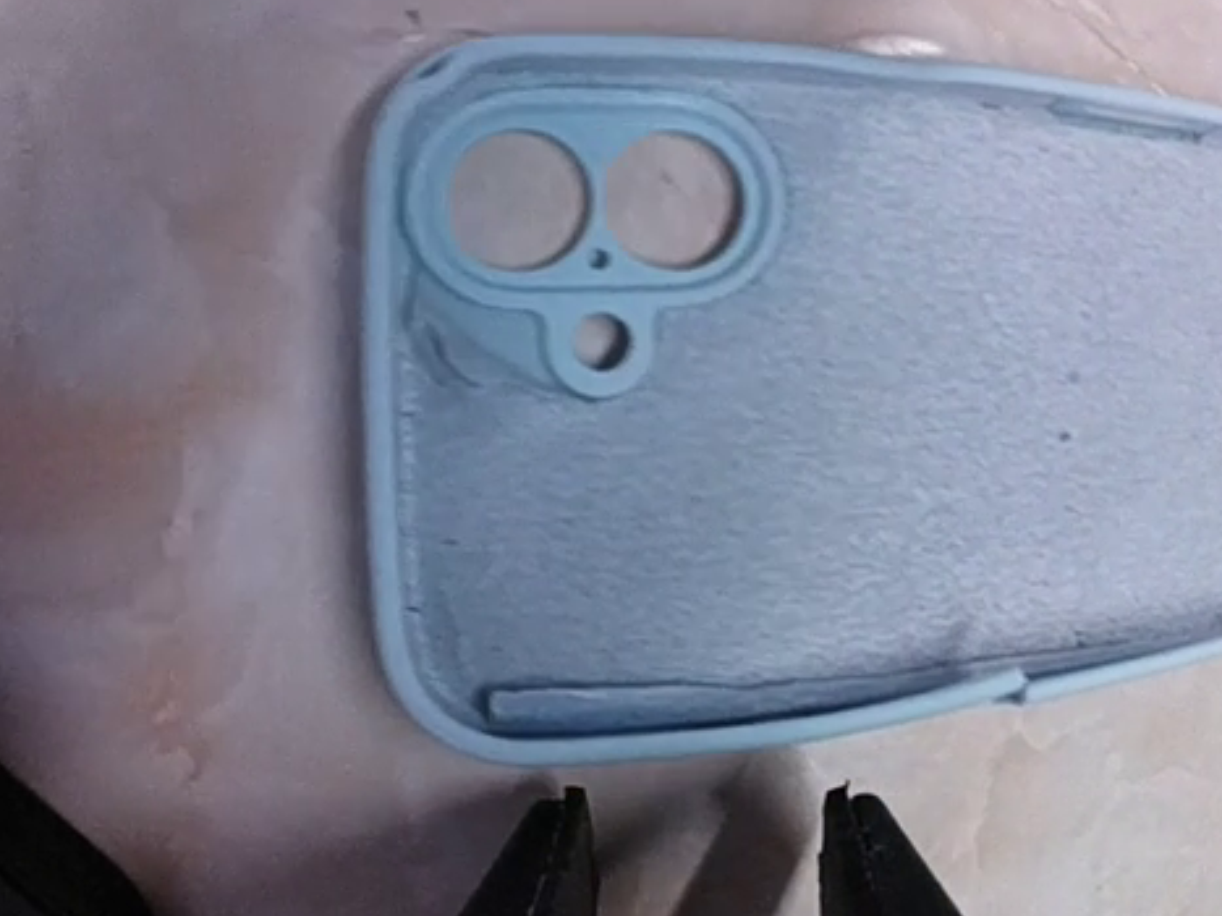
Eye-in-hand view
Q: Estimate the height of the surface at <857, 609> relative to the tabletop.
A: approximately 0.0 in
